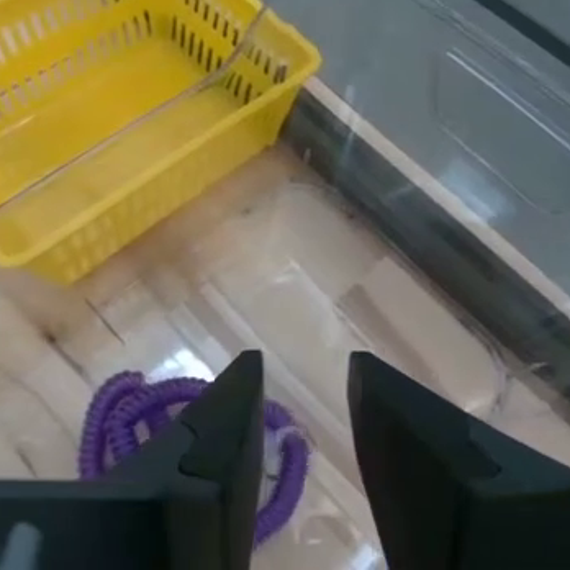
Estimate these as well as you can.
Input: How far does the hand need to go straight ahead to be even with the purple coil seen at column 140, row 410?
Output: around 8.0 centimetres
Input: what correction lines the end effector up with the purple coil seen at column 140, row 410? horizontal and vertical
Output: left by 5.6 centimetres, then down by 6.5 centimetres
